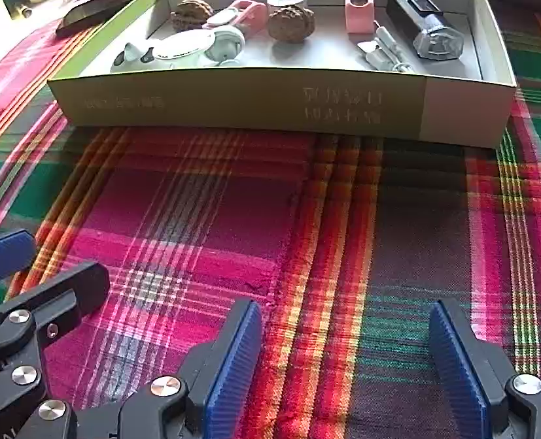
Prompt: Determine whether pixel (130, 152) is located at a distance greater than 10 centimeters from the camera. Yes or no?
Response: yes

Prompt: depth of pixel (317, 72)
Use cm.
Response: About 15.1 centimeters from the camera.

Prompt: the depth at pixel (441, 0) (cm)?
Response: 22.9 centimeters from the camera.

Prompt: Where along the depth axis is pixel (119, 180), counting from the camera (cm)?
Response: Pixel (119, 180) sits about 18.8 centimeters away.

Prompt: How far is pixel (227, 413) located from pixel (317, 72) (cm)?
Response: Close to 12.6 centimeters.

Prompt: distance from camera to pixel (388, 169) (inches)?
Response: 6.4 inches from the camera.

